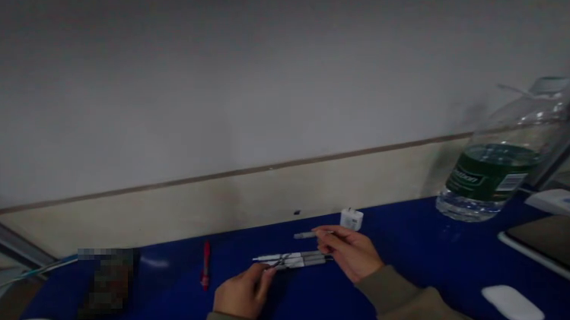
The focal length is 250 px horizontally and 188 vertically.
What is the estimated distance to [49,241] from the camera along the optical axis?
458mm

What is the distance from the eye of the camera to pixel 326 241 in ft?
1.20

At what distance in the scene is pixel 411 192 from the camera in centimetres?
60.3

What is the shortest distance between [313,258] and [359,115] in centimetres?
35.3

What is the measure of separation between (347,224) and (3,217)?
67.5 centimetres

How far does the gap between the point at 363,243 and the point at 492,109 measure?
39.2 cm

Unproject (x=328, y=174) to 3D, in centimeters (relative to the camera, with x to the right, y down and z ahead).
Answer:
(9.0, 4.3, 52.5)

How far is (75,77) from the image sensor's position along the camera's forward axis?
1.130ft

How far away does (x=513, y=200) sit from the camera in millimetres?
583

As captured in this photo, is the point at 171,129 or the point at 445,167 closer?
the point at 171,129

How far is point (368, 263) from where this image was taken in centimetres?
33.7

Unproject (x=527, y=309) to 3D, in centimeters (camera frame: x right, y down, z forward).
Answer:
(32.1, 26.4, 31.8)

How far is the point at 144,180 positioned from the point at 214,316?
0.982 feet

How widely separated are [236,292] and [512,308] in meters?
0.37

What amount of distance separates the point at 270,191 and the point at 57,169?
1.211 ft

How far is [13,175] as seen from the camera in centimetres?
36.7

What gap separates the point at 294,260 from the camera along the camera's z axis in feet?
1.39

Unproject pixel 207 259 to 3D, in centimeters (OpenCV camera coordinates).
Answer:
(-15.5, 26.2, 44.9)

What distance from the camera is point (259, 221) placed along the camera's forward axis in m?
0.54
